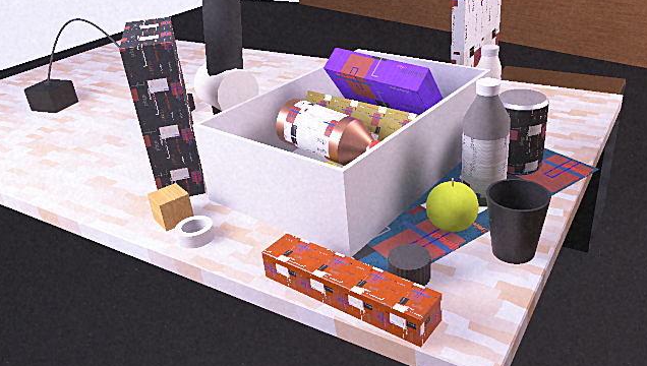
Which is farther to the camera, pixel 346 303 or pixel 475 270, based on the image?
pixel 475 270

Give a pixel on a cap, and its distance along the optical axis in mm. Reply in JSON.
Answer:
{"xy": [410, 263], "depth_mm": 618}

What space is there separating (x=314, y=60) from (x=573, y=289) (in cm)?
120.8

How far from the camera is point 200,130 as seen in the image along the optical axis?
771 millimetres

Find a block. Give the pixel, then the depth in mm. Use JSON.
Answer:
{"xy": [170, 205], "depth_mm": 764}

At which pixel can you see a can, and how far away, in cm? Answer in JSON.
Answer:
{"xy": [525, 129], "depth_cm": 77.3}

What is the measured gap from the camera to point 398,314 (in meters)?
0.549

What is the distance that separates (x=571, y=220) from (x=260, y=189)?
41.5 cm

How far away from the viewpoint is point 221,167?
0.778 meters

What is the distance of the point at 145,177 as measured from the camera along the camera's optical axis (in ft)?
3.013

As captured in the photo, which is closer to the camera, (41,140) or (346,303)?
(346,303)

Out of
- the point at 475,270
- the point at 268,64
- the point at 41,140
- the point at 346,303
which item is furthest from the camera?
the point at 268,64

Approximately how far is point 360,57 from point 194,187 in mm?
312

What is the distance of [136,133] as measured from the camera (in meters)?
1.076

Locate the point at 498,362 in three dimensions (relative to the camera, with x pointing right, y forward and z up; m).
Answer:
(0.165, 0.525, -0.169)

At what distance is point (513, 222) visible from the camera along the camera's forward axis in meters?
0.607

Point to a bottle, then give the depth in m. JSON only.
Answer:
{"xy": [324, 131], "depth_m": 0.777}

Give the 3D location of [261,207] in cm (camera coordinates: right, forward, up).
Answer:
(-8.2, 75.8, -3.3)

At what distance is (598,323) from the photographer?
5.704 ft

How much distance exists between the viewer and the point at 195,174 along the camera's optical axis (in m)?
0.836

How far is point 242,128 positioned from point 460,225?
355 millimetres
